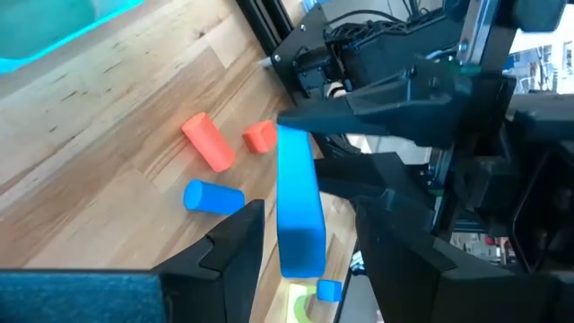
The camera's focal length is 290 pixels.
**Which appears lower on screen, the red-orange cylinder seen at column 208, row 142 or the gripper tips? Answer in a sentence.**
The gripper tips are lower in the camera image.

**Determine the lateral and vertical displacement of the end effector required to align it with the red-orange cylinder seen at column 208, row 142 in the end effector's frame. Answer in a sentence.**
The alignment correction needed for the red-orange cylinder seen at column 208, row 142 in gripper coordinates is 9.5 cm left and 2.7 cm down.

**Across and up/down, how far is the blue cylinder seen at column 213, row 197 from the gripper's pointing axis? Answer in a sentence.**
In the gripper frame, pointing the fingers straight at the blue cylinder seen at column 213, row 197 calls for a shift of 8.8 cm left and 7.9 cm down.

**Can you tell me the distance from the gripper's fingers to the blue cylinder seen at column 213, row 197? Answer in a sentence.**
Right now, the blue cylinder seen at column 213, row 197 is 20.9 cm from the gripper tips.

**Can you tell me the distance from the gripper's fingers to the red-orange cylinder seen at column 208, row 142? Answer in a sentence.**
Right now, the red-orange cylinder seen at column 208, row 142 is 22.0 cm from the gripper tips.

